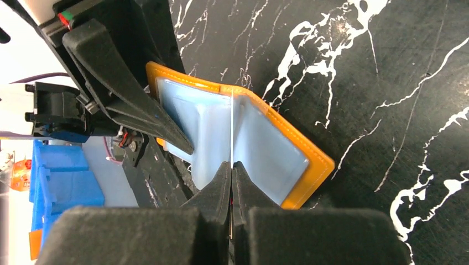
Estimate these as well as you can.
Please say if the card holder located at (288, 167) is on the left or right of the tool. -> right
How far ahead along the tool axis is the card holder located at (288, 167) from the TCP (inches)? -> 0.3
